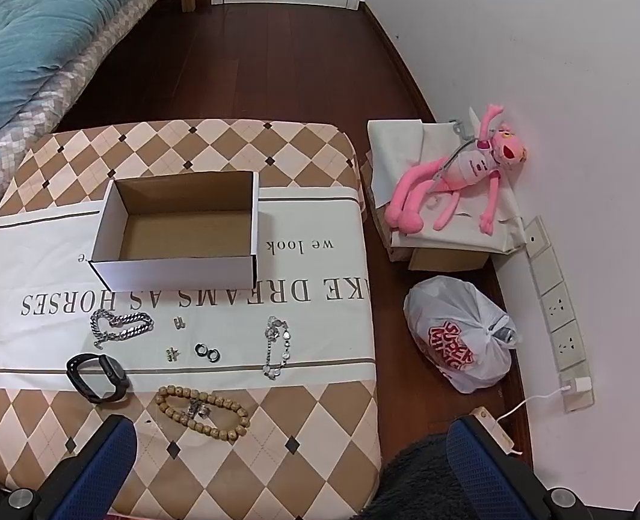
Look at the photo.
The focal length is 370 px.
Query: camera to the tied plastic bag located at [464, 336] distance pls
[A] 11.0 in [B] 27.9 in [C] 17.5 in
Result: [B]
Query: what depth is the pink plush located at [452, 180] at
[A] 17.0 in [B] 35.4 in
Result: [B]
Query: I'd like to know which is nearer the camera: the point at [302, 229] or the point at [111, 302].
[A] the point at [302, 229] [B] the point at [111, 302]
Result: [B]
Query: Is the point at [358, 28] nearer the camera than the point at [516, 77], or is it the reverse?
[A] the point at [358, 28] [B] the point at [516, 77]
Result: [B]
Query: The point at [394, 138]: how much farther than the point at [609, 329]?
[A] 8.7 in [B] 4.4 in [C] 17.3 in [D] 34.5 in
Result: [C]
